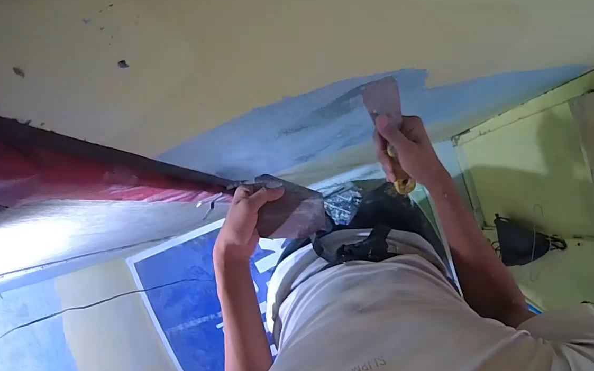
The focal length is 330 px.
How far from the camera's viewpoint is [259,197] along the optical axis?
44.2 centimetres

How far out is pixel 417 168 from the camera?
42.2 cm

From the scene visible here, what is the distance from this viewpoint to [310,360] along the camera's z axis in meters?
0.249

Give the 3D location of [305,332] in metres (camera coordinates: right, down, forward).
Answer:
(0.005, 0.145, 0.300)

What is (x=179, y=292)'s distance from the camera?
2.105m

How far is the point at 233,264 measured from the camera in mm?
441

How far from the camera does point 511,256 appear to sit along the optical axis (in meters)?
1.474

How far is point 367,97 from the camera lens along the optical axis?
40.3 cm

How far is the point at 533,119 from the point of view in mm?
1095

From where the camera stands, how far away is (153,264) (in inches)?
87.44

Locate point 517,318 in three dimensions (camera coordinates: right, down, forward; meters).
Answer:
(0.304, 0.189, 0.351)

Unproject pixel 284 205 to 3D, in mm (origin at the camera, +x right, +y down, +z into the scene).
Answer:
(-18, 28, 461)
